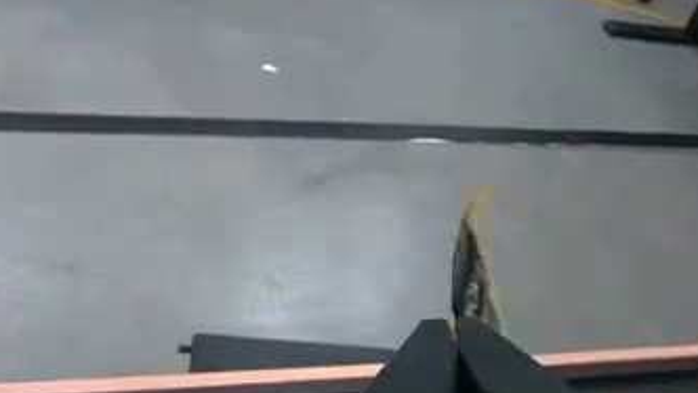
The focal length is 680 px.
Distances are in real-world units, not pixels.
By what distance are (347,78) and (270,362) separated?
4.225ft

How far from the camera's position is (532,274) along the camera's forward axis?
4.744 feet

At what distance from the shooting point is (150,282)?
123.0 centimetres

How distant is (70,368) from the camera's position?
1079mm

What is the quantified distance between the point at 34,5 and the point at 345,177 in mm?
955

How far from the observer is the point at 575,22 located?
2.384 m

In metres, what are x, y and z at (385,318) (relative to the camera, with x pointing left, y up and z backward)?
(-0.071, -0.232, -1.281)

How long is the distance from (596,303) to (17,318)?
1.110 m

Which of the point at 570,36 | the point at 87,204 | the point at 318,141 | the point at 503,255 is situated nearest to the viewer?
the point at 87,204

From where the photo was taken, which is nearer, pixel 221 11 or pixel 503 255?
pixel 503 255

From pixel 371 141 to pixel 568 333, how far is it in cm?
64.5

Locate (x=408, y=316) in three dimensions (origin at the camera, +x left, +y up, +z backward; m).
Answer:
(-0.116, -0.231, -1.296)

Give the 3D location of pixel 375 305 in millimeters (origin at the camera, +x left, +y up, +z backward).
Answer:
(-51, -210, -1297)

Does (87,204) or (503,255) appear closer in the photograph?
(87,204)

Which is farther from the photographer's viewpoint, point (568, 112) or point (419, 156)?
point (568, 112)

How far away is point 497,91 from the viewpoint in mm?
1946

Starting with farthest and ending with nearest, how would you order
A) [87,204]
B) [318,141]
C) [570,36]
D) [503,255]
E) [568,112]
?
[570,36] → [568,112] → [318,141] → [503,255] → [87,204]

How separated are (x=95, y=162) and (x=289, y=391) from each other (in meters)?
1.300

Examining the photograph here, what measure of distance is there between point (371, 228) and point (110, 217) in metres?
0.523

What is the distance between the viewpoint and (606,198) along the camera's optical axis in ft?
5.557

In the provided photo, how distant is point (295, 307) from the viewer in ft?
4.119

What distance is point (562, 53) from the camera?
219.9 centimetres

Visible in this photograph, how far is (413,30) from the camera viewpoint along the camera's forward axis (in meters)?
2.101
